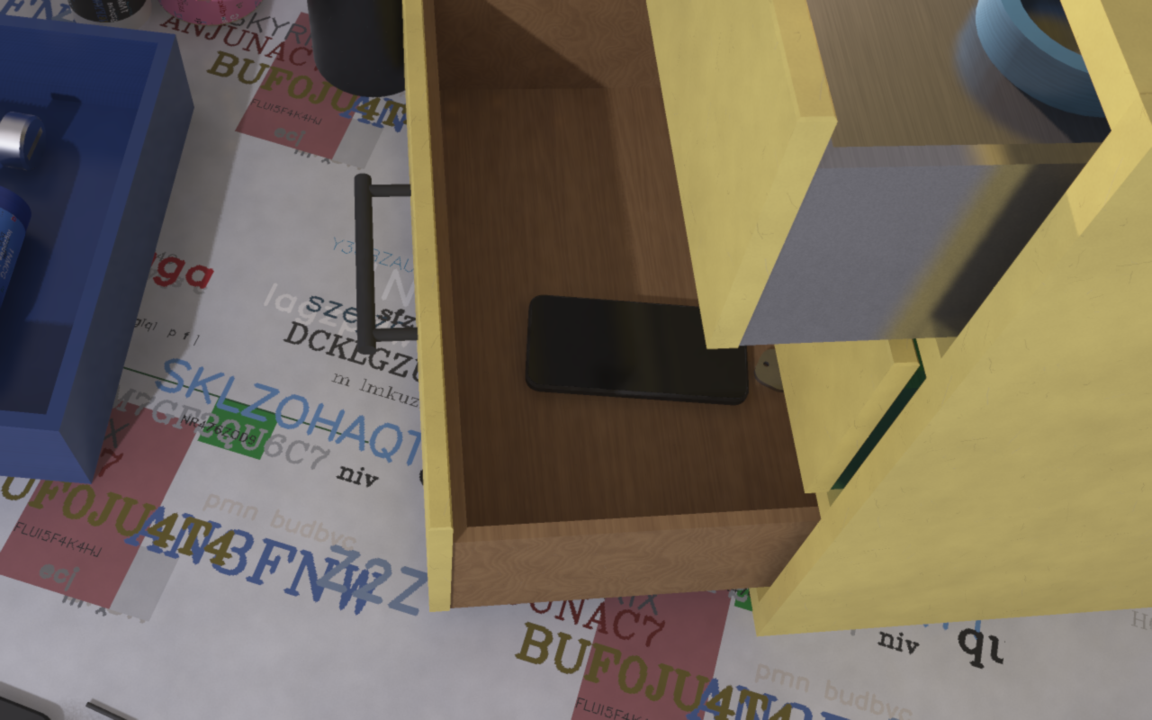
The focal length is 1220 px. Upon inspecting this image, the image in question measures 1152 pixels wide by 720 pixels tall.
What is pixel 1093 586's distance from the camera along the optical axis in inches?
28.42

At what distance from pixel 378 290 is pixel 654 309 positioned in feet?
0.620

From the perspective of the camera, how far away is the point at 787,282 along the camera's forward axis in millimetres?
428

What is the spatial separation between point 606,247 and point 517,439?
0.530ft

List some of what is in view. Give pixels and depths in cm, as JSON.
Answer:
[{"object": "phone", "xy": [629, 352], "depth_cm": 80.0}]

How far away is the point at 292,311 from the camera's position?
0.820 meters

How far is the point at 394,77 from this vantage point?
904 millimetres

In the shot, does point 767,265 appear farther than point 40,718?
No

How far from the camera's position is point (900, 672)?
742 millimetres

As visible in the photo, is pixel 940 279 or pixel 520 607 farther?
pixel 520 607

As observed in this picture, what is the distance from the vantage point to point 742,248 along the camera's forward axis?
1.337 ft

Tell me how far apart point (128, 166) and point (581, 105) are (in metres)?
0.325

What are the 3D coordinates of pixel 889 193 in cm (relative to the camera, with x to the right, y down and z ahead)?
(9.9, -5.3, 38.7)

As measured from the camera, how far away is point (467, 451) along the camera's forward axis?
76.3 cm

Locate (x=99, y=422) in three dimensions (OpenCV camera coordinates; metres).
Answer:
(-0.293, 0.038, 0.751)

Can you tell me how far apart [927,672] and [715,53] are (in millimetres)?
462

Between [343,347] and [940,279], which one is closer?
[940,279]

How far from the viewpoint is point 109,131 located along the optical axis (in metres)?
0.873
